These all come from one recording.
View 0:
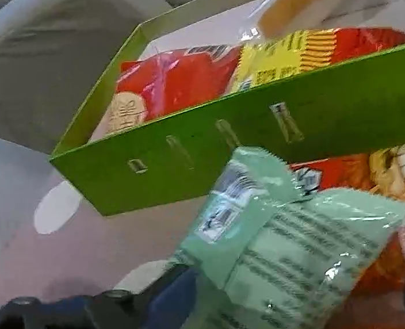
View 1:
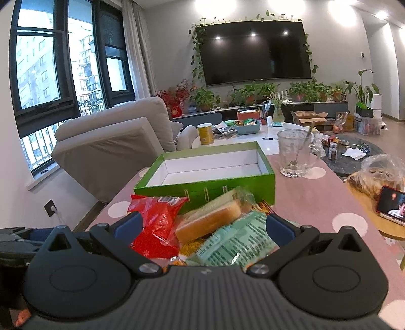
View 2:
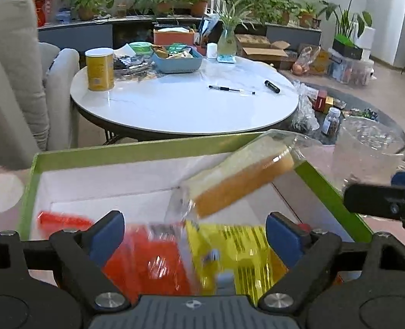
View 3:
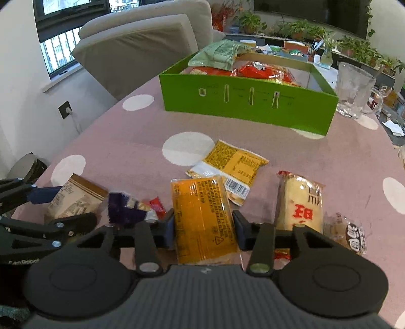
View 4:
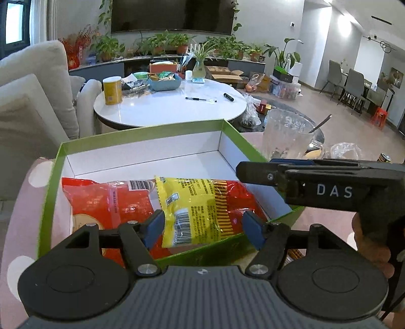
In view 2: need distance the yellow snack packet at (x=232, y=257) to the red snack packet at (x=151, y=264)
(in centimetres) A string stretched from the yellow snack packet at (x=232, y=257) to the red snack packet at (x=151, y=264) would measure 6.0 cm.
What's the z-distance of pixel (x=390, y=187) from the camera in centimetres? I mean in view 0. The depth of pixel (x=390, y=187) is 18.3 cm.
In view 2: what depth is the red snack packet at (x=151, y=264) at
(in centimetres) The red snack packet at (x=151, y=264) sits 18.3 cm from the camera.
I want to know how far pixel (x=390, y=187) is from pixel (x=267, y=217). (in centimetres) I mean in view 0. Pixel (x=267, y=217) lies at a distance from pixel (x=390, y=187) of about 7.6 cm.
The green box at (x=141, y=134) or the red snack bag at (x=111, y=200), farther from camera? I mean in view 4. Of the pair the green box at (x=141, y=134) and the red snack bag at (x=111, y=200), the one farther out is the green box.
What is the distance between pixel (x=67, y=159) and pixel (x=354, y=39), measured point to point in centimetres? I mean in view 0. Straight-line distance, pixel (x=67, y=159) to pixel (x=354, y=39): 21.2 cm.
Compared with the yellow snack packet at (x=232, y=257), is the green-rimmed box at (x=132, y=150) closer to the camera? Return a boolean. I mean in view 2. False
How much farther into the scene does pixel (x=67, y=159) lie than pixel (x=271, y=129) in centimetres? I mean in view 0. From the viewpoint, pixel (x=67, y=159) is farther than pixel (x=271, y=129) by approximately 6.3 cm.
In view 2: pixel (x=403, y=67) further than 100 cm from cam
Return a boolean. True
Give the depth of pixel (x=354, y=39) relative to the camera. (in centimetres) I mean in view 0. The distance from the camera to pixel (x=354, y=39) is 25.3 cm.
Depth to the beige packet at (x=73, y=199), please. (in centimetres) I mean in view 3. The range from the camera to the beige packet at (x=73, y=199) is 16.1 cm.
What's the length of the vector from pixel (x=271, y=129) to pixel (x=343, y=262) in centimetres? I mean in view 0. In the real scene, pixel (x=271, y=129) and pixel (x=343, y=262) are separated by 12.2 cm, point to point.
